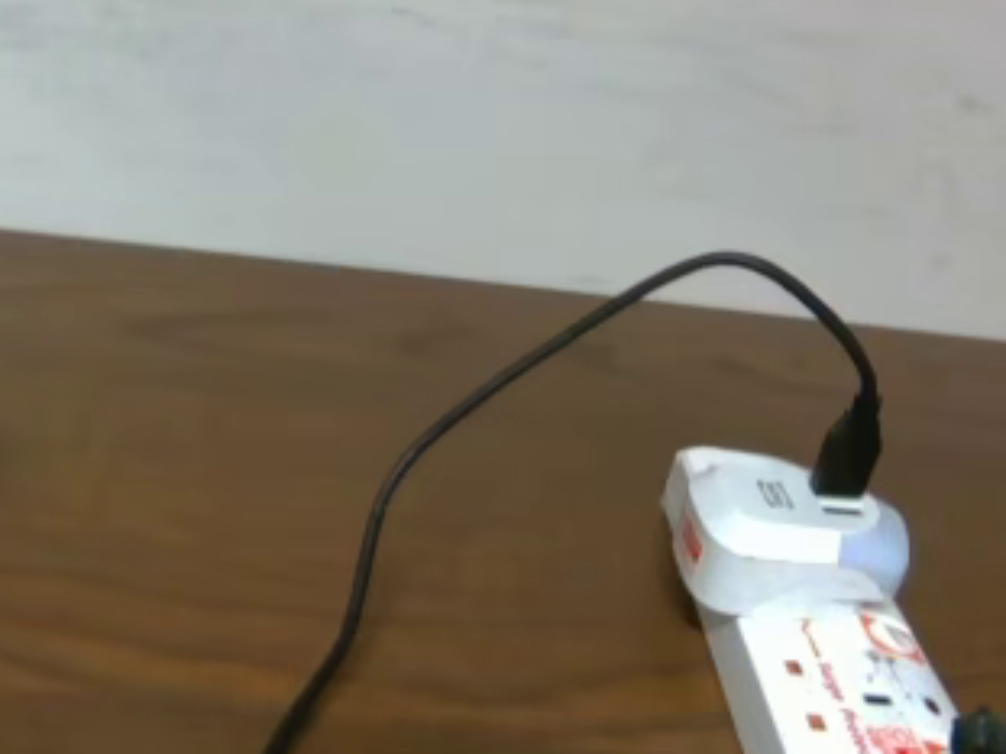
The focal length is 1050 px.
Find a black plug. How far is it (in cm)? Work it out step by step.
Location: (849, 454)
Edges: (832, 498), (872, 391)
Size in the image = sqrt((872 - 832)^2 + (498 - 391)^2) = 114 px
Actual size: about 4.0 cm
Depth = focal length * actual size / size in the image = 1050 * 4.0 / 114 = 36.8 cm
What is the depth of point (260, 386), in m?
0.481
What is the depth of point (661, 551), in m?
0.403
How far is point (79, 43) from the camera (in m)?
0.537
